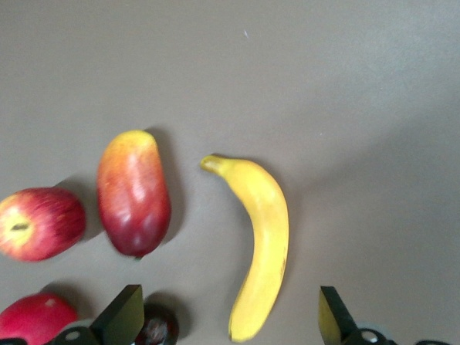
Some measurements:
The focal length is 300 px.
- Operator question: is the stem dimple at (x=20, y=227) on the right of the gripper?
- Nope
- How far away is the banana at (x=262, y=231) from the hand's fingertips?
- The fingertips are 118 mm from the banana at (x=262, y=231).
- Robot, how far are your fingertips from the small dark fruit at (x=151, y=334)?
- It's 165 mm.
